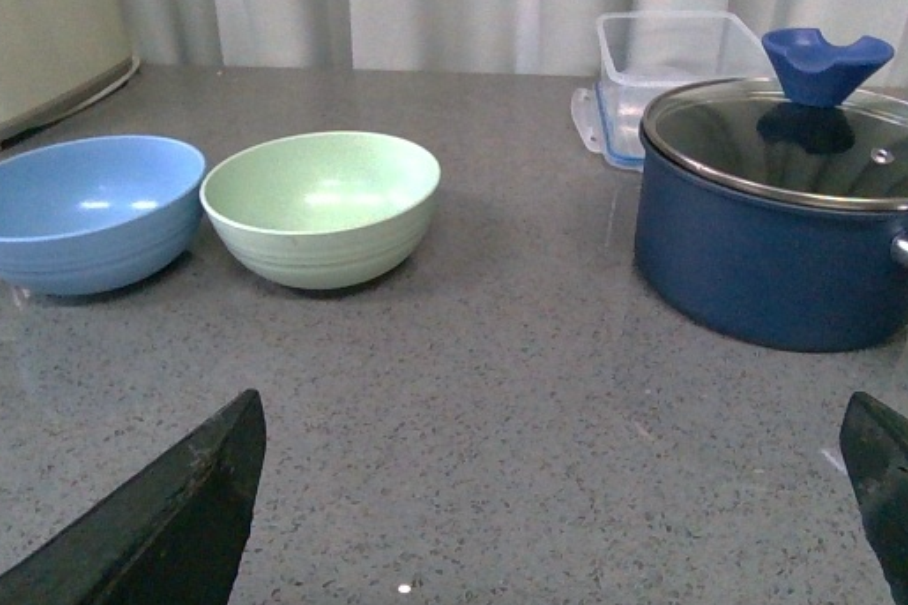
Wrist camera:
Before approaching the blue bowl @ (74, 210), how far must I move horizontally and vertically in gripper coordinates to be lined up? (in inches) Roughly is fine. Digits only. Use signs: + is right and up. [-10, -5]
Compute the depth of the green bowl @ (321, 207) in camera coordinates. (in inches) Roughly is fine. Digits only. 18
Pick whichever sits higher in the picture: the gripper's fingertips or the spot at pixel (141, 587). the gripper's fingertips
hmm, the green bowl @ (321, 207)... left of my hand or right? left
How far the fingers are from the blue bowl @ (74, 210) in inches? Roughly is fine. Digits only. 17
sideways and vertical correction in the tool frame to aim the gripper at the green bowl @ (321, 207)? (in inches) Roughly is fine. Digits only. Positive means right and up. [-4, -5]
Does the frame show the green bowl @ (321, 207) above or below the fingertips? above
